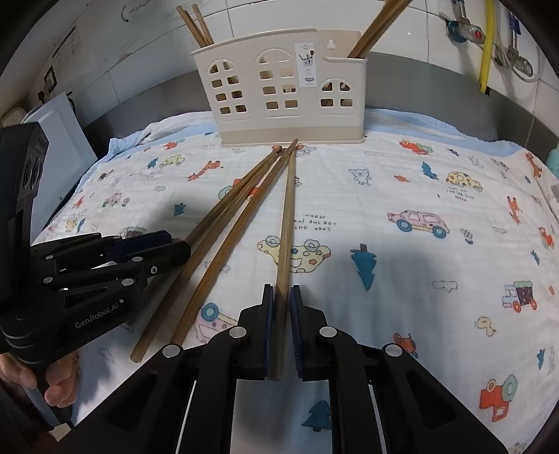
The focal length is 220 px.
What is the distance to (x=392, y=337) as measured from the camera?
10.1 cm

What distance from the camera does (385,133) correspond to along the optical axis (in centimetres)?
24.5

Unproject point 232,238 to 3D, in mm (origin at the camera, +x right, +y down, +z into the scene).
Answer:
(-35, 1, 160)

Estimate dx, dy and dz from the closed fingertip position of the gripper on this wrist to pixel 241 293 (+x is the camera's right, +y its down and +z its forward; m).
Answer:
(-0.025, 0.000, 0.005)

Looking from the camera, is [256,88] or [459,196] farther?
[256,88]

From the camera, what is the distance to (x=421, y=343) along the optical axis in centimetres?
9.4

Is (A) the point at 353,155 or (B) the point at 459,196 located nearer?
(B) the point at 459,196

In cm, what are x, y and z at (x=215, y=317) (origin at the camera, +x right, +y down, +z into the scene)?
(-4.0, 5.1, 12.6)

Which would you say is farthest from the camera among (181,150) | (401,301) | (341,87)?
(181,150)

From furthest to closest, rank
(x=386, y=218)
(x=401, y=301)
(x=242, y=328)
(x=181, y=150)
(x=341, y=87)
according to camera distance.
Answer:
(x=181, y=150) > (x=341, y=87) > (x=386, y=218) > (x=401, y=301) > (x=242, y=328)

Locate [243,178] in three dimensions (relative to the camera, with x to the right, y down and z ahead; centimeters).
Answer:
(-3.5, -5.9, 20.6)

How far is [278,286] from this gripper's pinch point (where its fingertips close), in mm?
7

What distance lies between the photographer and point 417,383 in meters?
0.049

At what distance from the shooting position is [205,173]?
23.2cm

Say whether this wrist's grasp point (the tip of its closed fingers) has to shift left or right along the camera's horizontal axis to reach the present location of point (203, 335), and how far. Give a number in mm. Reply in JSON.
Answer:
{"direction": "left", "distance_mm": 48}

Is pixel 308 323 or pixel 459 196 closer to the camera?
pixel 308 323

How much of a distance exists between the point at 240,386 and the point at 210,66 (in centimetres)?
29.3

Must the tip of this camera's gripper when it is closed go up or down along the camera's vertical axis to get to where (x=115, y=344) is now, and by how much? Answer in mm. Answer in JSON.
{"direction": "down", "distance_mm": 47}

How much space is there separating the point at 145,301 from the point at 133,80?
0.485m

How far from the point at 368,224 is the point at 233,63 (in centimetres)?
21.3

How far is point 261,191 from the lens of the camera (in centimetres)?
18.8

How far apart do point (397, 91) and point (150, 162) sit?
0.420 m

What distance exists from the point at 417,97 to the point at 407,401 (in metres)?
0.398

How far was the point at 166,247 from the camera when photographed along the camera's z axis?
0.135 m

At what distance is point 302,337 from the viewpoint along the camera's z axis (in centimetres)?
7.9

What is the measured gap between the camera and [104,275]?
0.090m

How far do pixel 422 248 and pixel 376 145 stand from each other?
152 mm
